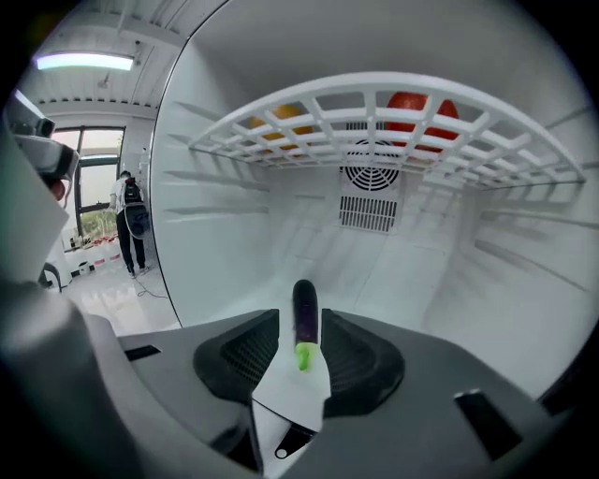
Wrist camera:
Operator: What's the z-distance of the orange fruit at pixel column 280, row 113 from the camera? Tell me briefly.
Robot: Depth: 122mm.
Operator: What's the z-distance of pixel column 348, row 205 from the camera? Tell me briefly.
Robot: Depth: 220mm.
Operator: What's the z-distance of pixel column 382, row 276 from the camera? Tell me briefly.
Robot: Depth: 217mm.
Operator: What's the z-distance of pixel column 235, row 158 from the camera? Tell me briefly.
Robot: Depth: 177mm.
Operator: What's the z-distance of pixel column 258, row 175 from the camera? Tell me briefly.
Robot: Depth: 226mm.
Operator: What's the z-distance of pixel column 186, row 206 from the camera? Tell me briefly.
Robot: Depth: 135mm.
